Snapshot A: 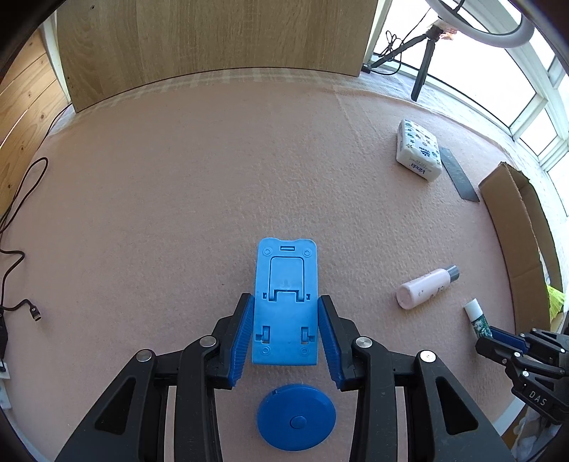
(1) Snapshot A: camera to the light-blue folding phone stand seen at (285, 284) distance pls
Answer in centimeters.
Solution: 12.6 cm
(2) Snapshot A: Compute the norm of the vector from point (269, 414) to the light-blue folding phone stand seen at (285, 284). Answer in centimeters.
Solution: 8.3 cm
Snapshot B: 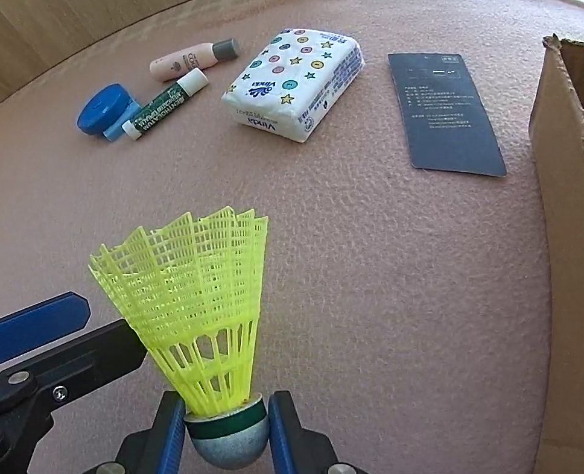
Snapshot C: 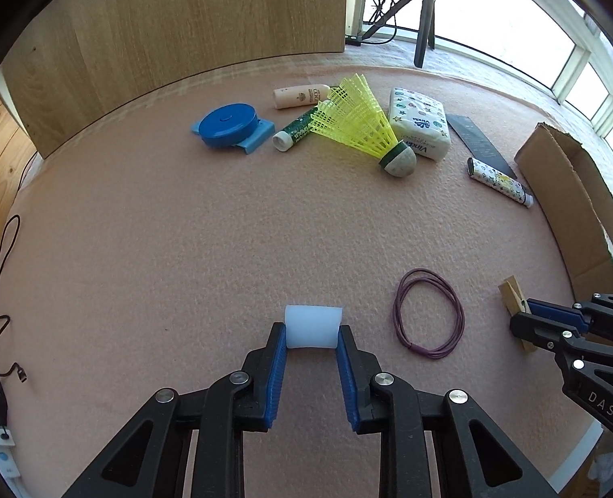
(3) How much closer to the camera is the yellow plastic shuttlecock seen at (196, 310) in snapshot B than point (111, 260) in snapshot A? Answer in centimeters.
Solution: 3.8 cm
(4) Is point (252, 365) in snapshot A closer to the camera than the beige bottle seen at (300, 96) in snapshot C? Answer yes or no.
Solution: yes
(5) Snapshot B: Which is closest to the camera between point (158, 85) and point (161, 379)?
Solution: point (161, 379)
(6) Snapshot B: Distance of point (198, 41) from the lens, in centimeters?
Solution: 29.5 cm
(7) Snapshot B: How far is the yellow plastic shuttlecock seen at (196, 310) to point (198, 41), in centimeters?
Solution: 28.2 cm
